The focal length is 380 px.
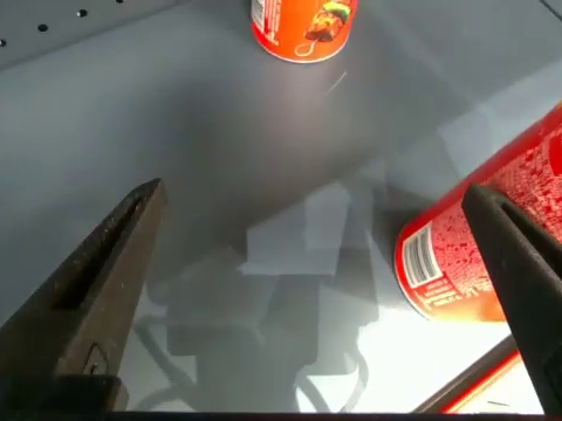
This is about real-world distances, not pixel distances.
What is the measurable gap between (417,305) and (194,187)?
0.13 metres

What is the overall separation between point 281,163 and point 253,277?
0.07 meters

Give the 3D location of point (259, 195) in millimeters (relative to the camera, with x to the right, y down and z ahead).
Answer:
(-12, -8, 212)

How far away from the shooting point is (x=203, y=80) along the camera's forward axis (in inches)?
9.14

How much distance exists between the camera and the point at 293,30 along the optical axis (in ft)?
0.76

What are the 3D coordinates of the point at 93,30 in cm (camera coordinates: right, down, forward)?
(-10.8, -10.3, 22.0)

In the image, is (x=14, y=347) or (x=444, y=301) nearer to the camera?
(x=14, y=347)

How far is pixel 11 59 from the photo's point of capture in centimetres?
21.0

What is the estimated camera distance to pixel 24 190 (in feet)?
0.62

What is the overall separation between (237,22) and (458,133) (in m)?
0.16

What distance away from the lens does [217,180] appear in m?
0.21

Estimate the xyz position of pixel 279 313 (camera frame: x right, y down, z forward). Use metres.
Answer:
(-0.001, 0.052, 0.193)

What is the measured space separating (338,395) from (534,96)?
0.791ft

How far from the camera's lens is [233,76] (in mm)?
237

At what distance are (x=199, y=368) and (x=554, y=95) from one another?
0.29 m

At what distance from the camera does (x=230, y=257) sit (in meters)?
0.20

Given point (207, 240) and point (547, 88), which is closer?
point (207, 240)

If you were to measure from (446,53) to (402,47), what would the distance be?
33 millimetres

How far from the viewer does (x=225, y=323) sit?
0.610 ft

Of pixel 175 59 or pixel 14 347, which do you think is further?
pixel 175 59

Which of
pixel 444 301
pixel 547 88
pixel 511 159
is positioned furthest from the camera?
pixel 547 88

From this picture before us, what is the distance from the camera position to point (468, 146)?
9.64 inches

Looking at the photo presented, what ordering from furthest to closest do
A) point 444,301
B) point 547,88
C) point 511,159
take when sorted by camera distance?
1. point 547,88
2. point 444,301
3. point 511,159
